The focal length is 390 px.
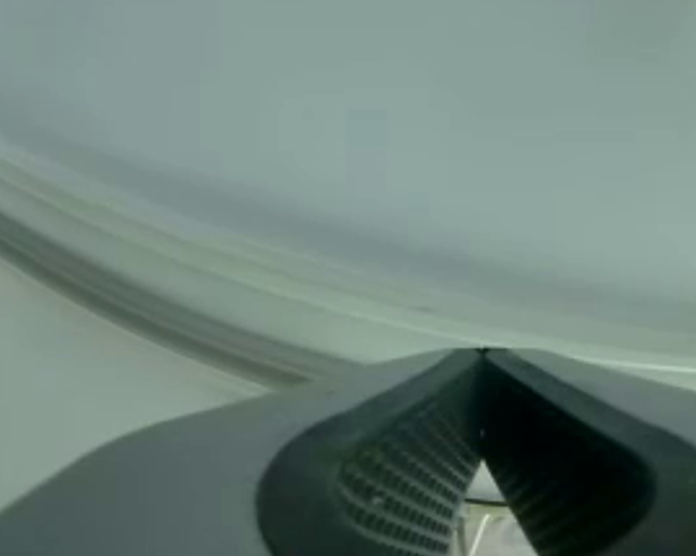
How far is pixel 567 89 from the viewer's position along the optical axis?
30.8cm

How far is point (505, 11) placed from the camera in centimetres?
30.3

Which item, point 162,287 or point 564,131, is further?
point 162,287

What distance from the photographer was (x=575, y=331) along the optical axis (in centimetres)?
35.1

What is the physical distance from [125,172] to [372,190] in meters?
0.28

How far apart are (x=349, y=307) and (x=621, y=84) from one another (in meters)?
0.36

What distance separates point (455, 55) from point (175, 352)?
40.3 centimetres

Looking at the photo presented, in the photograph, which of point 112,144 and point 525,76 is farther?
point 112,144

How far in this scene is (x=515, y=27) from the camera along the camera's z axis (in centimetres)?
30.5

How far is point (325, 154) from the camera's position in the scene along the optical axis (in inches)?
14.74

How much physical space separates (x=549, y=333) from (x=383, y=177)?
221 millimetres

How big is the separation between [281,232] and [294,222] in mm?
17

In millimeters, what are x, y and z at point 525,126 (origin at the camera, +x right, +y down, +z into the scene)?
(167, -141, 326)

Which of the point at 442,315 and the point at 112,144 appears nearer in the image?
the point at 442,315

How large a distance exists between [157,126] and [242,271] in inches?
7.32

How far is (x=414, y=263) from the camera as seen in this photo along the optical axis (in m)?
0.38

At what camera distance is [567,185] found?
0.33m

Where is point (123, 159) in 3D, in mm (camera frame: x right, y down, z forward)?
(-259, -116, 428)

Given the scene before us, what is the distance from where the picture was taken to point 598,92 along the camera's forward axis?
0.30m

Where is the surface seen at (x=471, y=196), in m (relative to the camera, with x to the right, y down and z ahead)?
(0.115, -0.075, 0.353)

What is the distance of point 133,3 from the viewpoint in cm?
38.9
